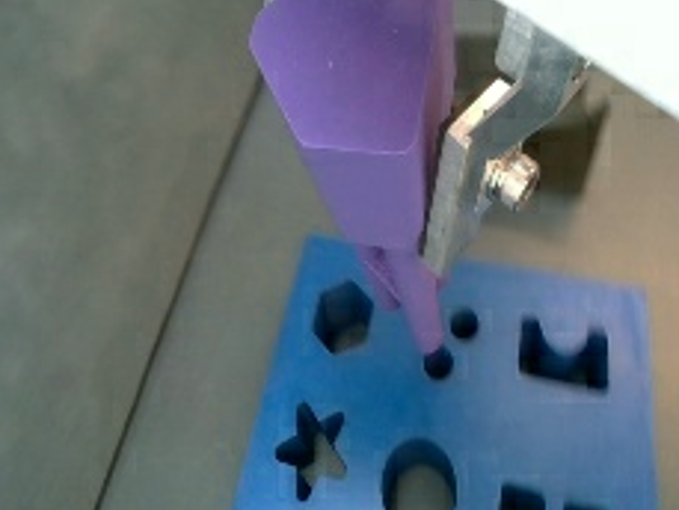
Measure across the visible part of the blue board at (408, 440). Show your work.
Real span ≈ 23.0 cm
Opposite edges: (253, 440), (650, 440)
Apparent span = 650 − 253 = 397 px
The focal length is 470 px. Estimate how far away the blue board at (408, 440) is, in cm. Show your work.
Distance = focal length × real span ÷ apparent span = 470 × 23.0 ÷ 397 = 27.2 cm
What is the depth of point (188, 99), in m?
0.447
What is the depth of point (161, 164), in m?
0.420
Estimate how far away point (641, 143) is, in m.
0.392
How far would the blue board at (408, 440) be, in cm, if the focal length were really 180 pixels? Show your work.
Distance = focal length × real span ÷ apparent span = 180 × 23.0 ÷ 397 = 10.4 cm
